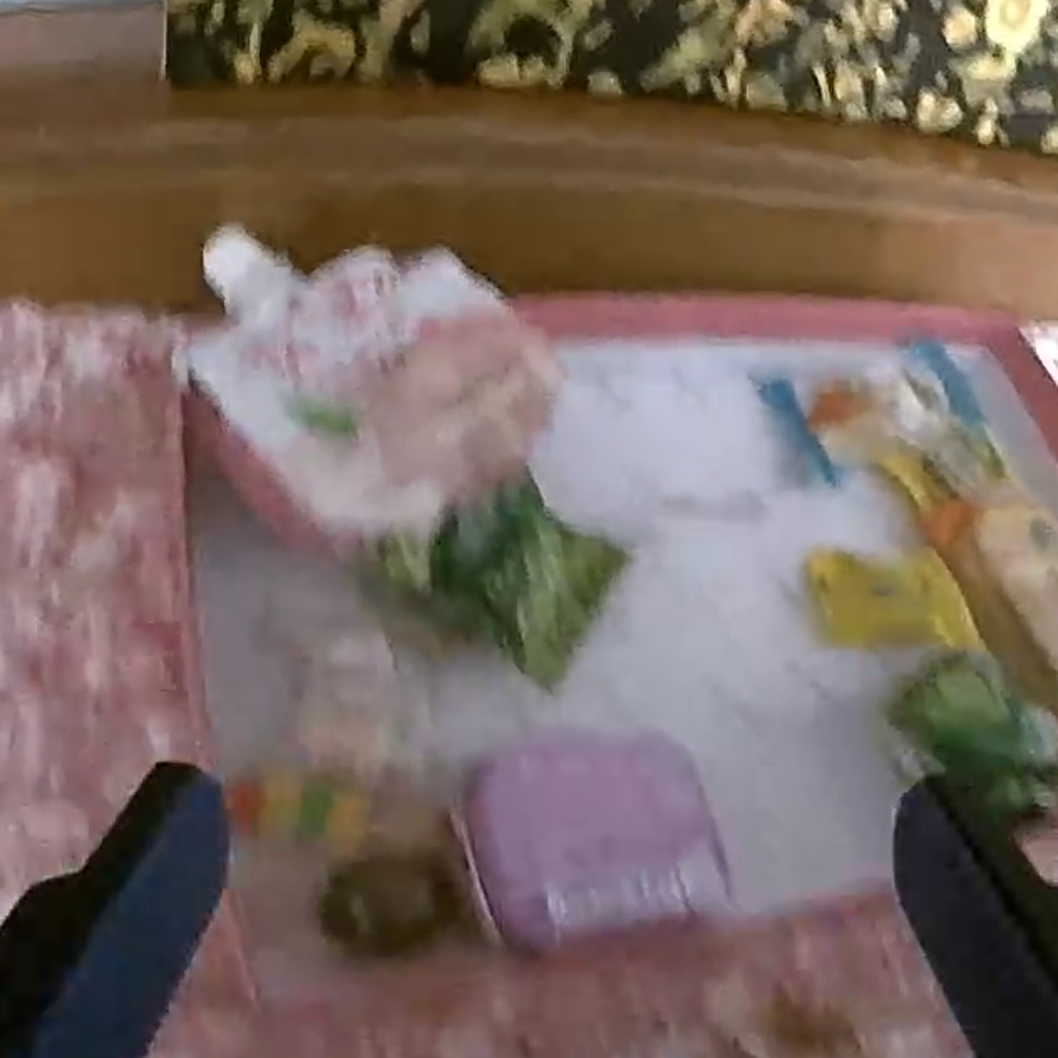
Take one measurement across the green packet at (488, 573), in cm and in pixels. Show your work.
Physical span: about 4.2 cm
Endpoints: (454, 636), (537, 485)
Span in pixels = sqrt((537 - 454)^2 + (636 - 485)^2) = 172 px
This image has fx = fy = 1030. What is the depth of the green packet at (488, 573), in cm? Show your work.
Distance from the camera = focal length * physical span / span in pixels = 1030 * 4.2 / 172 = 25.2 cm
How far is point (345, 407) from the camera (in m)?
0.220
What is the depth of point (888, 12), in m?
0.298
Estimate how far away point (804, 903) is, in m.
0.230
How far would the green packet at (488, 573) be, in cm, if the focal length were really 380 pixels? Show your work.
Distance from the camera = focal length * physical span / span in pixels = 380 * 4.2 / 172 = 9.3 cm
